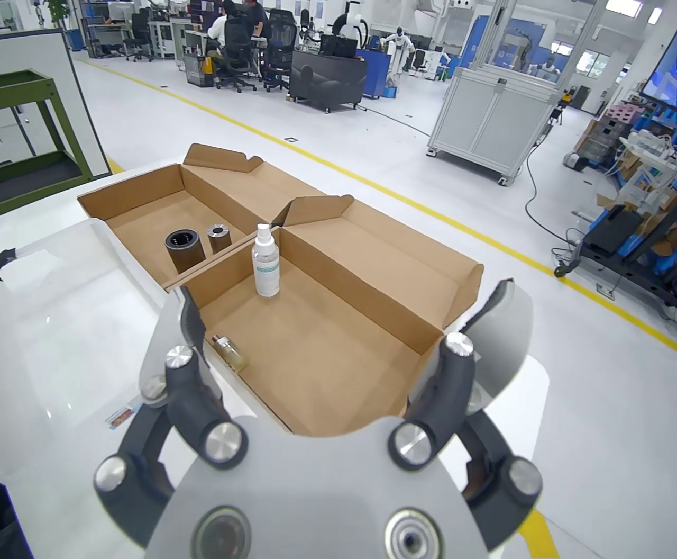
Which is further into the scene, the surface at (487, 336) or the surface at (182, 108)? Reply in plain English.
Answer: The surface at (182, 108) lies farther out.
dist the surface at (463, 4) to the surface at (182, 108) (centimetres)? Reply in plain English.
Answer: Around 724cm, point to point.
distance from the surface at (487, 336) to the surface at (376, 164) (centimetres)? Reply in plain English.
Answer: That's roughly 263cm.
From the camera, how far is the surface at (408, 210) (centimetres)? Reply in plain English.
Answer: It's roughly 190cm from the lens.
Is the surface at (268, 135) further back in the scene than the surface at (127, 414)? Yes or no?
Answer: yes
What depth would a depth sensor at the camera report for the surface at (376, 164) (centimetres)? Reply in plain English.
Answer: The surface at (376, 164) sits about 245cm away.
Is the surface at (463, 4) at less than 1000cm from the camera? Yes or no?
Answer: yes
